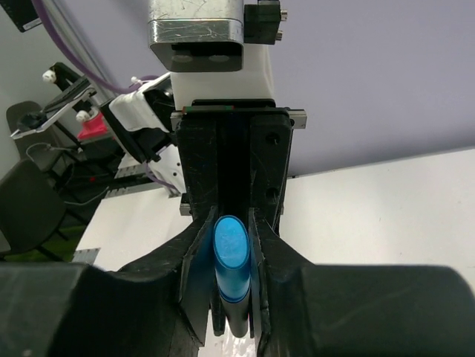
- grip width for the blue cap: 13mm.
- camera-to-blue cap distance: 119mm.
